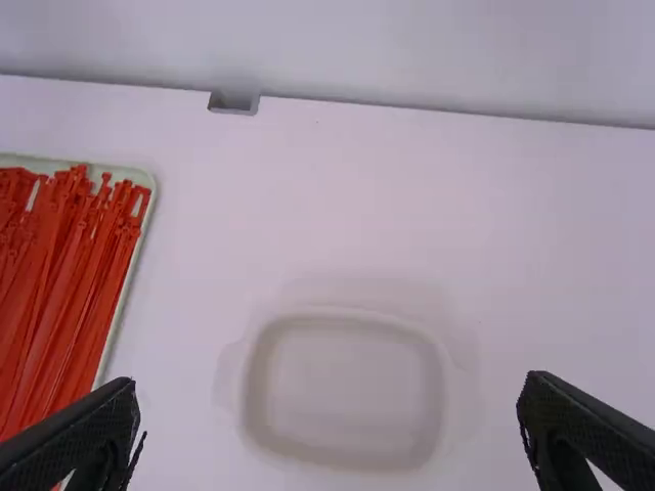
Depth reading at point (457, 369) in cm? Round it.
Answer: Approx. 40 cm
Point (165, 122) or point (289, 467): which one is nearer the camera?
Answer: Point (289, 467)
Find the depth of the shallow white dish at pixel (348, 394). Give it in cm. Round it.
Answer: Approx. 40 cm
Can you tell if point (575, 422) is more than 4 cm away from the camera?
Answer: Yes
Which one is deeper in the image, point (524, 195) or point (558, 34)?
Answer: Point (524, 195)
how far away is point (528, 166) from the camera in this shot
Give it in cm. Round it.
Answer: Approx. 48 cm
how far away is point (528, 166) from the shallow white dish at pixel (348, 394)
Give it in cm. Round it.
Answer: Approx. 34 cm
